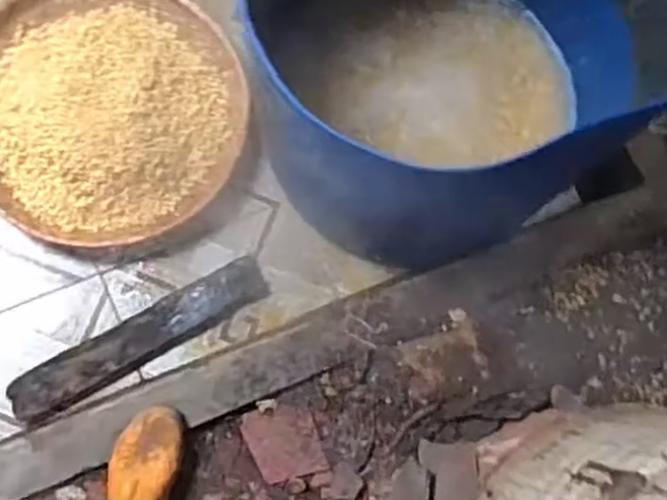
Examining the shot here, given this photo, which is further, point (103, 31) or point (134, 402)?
point (103, 31)

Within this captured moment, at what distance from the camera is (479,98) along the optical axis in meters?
1.464

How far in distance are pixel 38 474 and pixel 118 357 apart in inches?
9.72

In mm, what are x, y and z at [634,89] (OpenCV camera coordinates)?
(519, -277, 1340)

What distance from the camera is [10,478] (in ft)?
4.009

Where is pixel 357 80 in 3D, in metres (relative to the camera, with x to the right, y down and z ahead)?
(0.043, -0.302, 1.358)

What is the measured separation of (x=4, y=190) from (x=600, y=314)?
1.120 metres

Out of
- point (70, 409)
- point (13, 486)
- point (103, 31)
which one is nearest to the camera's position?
point (13, 486)

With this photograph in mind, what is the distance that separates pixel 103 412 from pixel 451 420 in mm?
589

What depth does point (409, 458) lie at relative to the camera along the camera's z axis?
4.257ft

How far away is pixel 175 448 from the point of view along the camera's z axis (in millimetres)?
1214

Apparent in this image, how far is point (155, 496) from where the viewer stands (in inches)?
46.41

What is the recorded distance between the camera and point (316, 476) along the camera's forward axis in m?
1.303

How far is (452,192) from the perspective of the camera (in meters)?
0.941

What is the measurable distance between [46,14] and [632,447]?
1.309 metres

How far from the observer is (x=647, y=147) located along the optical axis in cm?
147.4

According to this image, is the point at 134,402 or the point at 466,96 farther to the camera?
the point at 466,96

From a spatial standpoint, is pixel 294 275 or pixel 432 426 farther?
pixel 294 275

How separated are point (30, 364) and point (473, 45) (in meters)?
1.027

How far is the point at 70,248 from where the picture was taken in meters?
1.427

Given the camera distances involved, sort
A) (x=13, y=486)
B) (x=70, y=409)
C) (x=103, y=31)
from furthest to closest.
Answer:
(x=103, y=31)
(x=70, y=409)
(x=13, y=486)

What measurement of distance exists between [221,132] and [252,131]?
0.077 meters

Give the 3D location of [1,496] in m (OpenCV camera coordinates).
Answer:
(-0.546, 0.406, 1.214)
